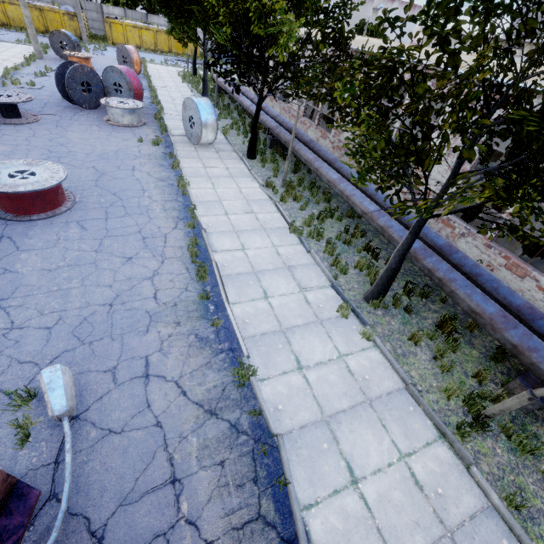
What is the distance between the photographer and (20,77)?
1773cm

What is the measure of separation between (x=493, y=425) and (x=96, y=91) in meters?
21.7

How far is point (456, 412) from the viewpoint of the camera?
544 centimetres

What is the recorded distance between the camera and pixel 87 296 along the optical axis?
603cm

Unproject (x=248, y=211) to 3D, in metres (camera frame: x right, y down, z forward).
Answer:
(-0.85, -2.21, 9.88)

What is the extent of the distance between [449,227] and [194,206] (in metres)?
9.13

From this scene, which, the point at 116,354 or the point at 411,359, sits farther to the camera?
the point at 411,359

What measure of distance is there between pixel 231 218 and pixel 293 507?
25.6ft

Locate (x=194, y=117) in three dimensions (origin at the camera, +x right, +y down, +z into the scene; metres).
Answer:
(-3.72, -7.37, 13.00)

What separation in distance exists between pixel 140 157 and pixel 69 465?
11473mm

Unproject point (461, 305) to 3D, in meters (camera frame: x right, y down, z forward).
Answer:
(4.58, 0.81, 6.59)

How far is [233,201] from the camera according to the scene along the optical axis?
10.2 meters

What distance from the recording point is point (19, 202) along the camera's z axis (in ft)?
24.2

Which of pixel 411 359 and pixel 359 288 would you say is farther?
pixel 359 288

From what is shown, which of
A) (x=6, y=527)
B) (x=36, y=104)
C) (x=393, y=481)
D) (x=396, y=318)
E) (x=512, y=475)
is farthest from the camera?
(x=36, y=104)

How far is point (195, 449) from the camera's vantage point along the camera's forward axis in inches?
167

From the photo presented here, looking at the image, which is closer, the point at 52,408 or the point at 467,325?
the point at 52,408

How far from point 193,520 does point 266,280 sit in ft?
16.2

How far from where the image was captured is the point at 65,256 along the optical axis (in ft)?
22.3

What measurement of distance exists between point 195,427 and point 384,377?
3.87 metres

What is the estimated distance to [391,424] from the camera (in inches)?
199

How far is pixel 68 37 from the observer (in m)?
22.9

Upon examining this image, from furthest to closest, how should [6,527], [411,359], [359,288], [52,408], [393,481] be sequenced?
[359,288]
[411,359]
[393,481]
[52,408]
[6,527]
